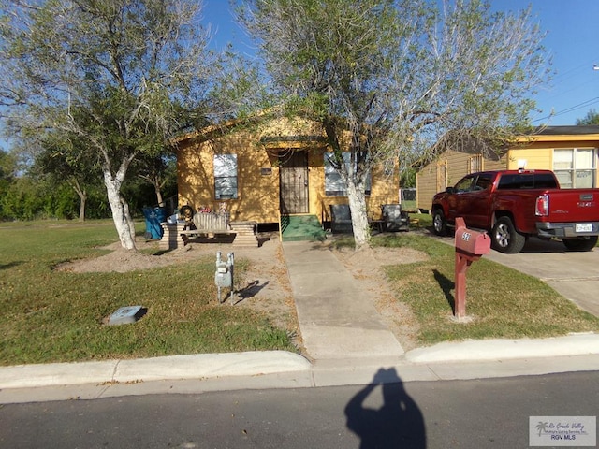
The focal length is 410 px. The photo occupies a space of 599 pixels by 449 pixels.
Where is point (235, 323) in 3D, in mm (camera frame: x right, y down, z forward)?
(-849, 1308, 5438)

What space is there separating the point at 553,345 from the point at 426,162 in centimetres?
450

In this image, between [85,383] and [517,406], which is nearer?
[517,406]

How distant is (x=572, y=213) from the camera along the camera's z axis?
26.1ft

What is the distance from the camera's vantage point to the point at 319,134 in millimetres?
9430

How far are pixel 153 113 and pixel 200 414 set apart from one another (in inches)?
247

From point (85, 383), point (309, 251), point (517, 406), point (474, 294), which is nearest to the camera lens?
point (517, 406)

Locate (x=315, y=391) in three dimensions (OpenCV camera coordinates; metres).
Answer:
(0.15, 1.57, 3.86)

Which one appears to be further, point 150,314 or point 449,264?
point 449,264

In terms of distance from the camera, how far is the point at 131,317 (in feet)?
18.0

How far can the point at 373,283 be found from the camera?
7.12 metres

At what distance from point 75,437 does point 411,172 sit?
7560 mm

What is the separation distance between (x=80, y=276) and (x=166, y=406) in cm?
501

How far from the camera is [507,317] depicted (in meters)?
5.40

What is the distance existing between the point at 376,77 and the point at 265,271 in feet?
14.0

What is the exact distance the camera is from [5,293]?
666 cm

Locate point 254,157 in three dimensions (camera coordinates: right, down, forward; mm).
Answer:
(-1528, -2253, 13820)

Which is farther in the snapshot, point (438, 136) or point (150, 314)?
point (438, 136)

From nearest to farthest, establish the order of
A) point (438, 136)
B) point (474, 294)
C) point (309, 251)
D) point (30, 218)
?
point (474, 294)
point (438, 136)
point (309, 251)
point (30, 218)

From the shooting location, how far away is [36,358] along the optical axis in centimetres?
448

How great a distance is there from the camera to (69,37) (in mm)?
7816

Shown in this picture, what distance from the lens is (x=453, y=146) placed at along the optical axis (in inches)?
328

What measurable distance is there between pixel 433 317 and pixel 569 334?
1570 mm
